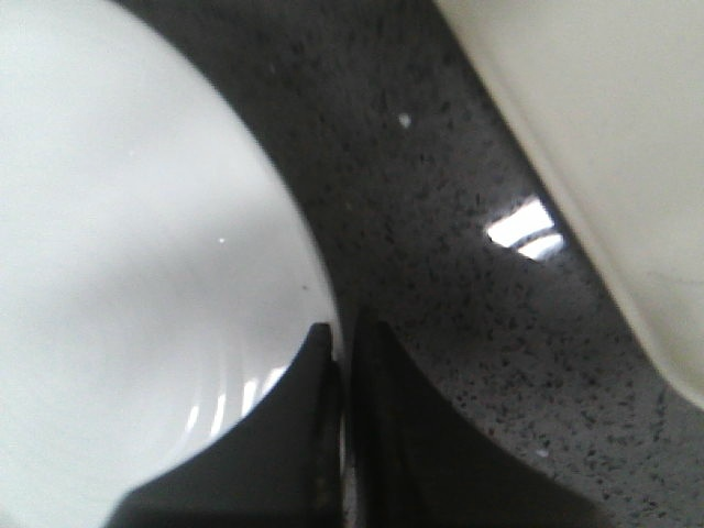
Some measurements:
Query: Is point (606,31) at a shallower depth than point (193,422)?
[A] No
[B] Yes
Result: B
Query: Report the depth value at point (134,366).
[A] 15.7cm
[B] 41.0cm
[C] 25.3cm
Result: A
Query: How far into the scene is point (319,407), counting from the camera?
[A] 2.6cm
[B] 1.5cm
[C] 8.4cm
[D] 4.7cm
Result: C
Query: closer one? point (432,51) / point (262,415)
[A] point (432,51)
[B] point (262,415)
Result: B
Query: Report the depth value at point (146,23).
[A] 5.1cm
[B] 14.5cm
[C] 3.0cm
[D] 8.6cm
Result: B
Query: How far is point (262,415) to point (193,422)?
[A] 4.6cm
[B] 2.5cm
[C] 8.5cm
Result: C
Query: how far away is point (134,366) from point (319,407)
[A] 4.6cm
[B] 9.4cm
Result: B
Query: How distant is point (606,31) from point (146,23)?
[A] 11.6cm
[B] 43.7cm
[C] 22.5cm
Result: A
